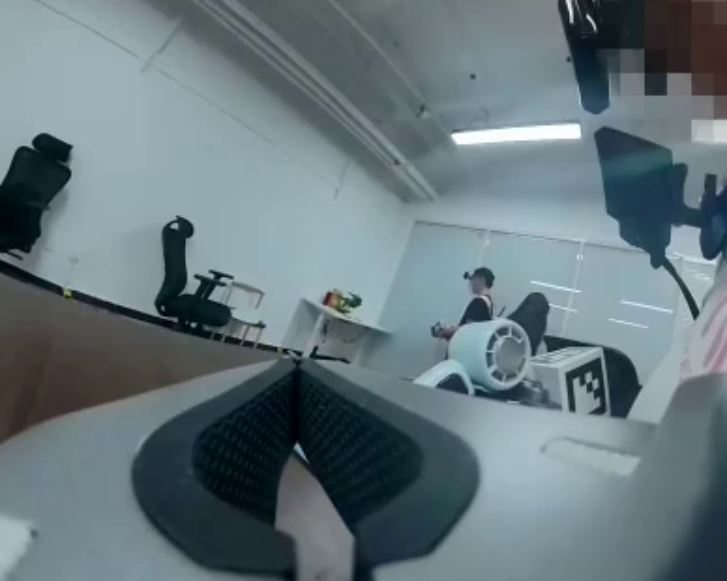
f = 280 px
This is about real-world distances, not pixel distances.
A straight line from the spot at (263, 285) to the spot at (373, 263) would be 5.8 ft long.
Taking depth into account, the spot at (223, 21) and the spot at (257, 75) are 2.3 ft apart.
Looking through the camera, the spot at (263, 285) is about 9.6 ft away.
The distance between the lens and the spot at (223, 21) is 4.8 ft.
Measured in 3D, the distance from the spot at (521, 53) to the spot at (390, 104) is 5.4 ft.
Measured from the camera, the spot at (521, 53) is 6.9 ft away.
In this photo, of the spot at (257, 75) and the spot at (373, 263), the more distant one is the spot at (373, 263).
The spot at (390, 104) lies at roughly 10.4 ft from the camera.
